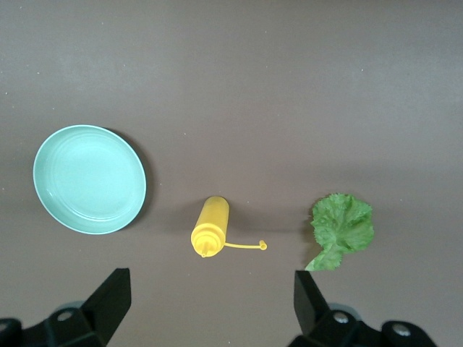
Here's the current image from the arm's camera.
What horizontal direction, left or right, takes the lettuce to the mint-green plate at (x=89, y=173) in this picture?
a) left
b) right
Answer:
a
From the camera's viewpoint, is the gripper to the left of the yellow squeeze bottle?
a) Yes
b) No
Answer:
b
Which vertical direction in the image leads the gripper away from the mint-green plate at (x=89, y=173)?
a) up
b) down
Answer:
b
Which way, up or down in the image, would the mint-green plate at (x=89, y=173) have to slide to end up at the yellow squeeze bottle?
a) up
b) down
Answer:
b
